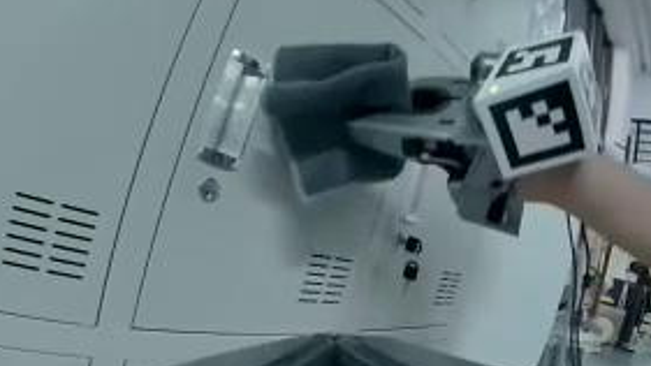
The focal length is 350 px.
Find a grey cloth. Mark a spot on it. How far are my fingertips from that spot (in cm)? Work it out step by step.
Where the fingertips would meet: pixel (346, 330), depth ≈ 11.0 cm
Grey cloth: pixel (320, 89), depth ≈ 27.4 cm
Forward = object depth - fingertip depth = 27.4 - 11.0 = 16.4 cm
Right of the fingertips ≈ -0.9 cm
Down from the fingertips ≈ -11.8 cm
Straight-line distance = sqrt(forward^2 + right^2 + down^2) = sqrt(16.4^2 + (-0.9)^2 + (-11.8)^2) = 20.2 cm
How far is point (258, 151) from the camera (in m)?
0.338
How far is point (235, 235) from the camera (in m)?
0.333
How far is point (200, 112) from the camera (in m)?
0.298
